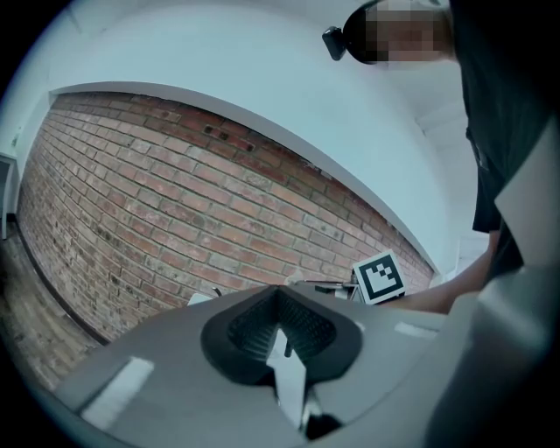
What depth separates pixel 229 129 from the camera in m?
0.436

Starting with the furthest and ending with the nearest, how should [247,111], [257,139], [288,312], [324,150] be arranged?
[257,139] → [324,150] → [247,111] → [288,312]

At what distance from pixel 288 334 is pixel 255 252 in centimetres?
40.0

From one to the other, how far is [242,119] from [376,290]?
0.563 m

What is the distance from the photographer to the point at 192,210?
1.338ft

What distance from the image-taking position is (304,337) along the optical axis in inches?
2.77

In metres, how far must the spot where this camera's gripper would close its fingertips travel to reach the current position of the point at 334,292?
0.121

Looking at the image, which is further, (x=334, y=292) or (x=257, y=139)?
(x=257, y=139)

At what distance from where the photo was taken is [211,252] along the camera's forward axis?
1.409 feet

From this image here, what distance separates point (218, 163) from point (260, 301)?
48.6cm

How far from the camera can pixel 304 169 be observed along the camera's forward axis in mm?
531

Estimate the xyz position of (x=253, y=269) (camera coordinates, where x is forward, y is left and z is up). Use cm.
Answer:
(47.4, 9.2, -17.6)

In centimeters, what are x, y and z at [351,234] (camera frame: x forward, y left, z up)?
(61.5, -36.9, -6.0)

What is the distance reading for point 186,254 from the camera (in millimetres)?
402

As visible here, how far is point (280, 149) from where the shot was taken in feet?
1.634

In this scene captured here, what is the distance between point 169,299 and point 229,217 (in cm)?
40.2

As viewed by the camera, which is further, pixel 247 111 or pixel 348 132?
pixel 348 132

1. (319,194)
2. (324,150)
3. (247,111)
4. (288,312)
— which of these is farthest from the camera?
(319,194)

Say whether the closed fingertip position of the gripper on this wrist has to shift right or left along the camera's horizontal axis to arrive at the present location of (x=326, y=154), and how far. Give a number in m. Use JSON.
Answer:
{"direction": "right", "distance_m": 0.159}

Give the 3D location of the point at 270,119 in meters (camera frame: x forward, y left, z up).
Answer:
(0.350, 0.022, 0.319)

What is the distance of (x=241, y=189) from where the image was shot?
1.504ft

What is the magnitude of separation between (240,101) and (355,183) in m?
0.515

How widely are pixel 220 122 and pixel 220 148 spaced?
0.399 feet

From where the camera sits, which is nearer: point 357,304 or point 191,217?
point 357,304

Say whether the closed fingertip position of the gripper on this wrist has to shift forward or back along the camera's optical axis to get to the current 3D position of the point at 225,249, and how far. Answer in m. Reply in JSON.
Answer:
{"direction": "forward", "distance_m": 0.334}

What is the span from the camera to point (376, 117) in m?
0.497

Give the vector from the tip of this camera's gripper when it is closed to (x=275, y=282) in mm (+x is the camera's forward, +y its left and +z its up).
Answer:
(390, 19, -187)
